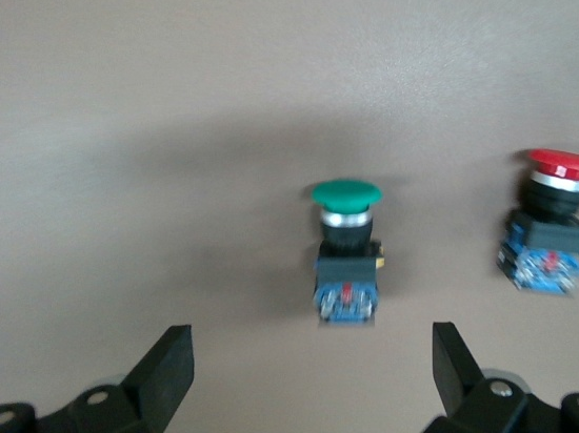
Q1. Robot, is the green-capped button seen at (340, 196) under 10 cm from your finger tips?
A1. yes

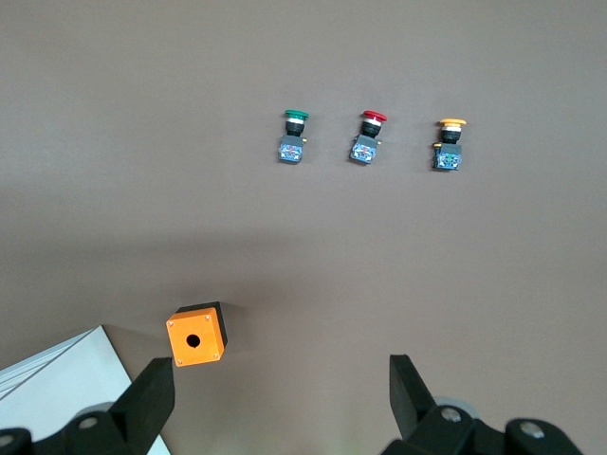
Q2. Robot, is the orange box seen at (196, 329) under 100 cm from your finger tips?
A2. yes

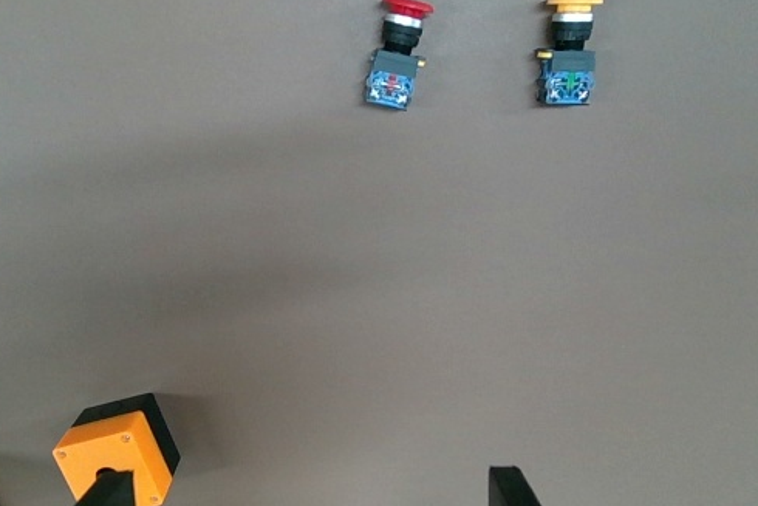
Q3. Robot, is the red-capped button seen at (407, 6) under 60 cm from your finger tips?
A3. yes

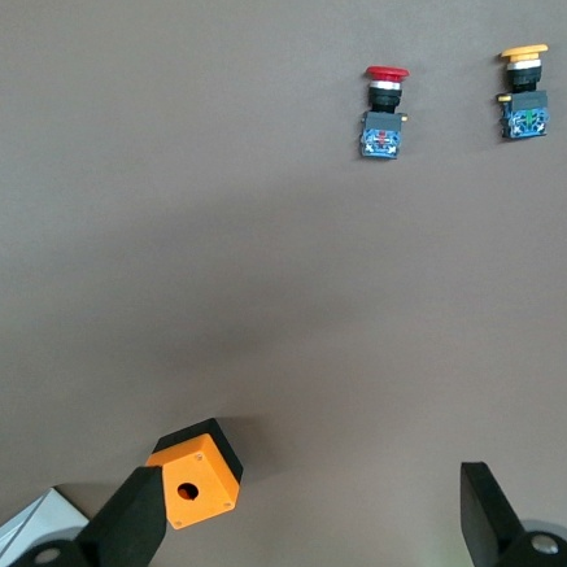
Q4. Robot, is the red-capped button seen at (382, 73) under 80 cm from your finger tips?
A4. yes

